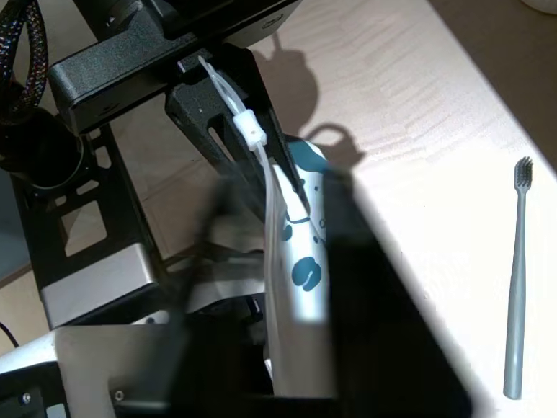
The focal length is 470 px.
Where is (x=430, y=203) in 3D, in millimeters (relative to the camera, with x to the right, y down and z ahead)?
(123, -5, 393)

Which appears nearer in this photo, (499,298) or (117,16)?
(117,16)

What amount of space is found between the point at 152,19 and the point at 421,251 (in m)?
0.296

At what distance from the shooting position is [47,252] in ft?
1.848

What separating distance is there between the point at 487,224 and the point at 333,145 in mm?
142

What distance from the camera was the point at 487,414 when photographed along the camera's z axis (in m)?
0.349

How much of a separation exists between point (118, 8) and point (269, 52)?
0.320 meters

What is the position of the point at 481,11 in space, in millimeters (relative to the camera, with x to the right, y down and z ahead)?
(181, -178, 424)

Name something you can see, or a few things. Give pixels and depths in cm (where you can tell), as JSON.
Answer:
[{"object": "grey toothbrush", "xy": [515, 275], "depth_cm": 36.5}, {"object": "bag", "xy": [301, 269]}]

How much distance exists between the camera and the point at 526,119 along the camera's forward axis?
0.393 meters

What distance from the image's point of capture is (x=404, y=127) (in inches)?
16.26

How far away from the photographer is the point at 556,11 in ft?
1.321

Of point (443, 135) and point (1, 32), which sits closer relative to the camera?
point (1, 32)

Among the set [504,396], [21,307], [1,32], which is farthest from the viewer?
[21,307]

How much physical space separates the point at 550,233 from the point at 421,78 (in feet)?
0.536

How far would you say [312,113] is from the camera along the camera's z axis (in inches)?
17.16

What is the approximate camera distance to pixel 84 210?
57.8 centimetres

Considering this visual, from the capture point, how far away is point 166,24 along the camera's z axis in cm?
15.2
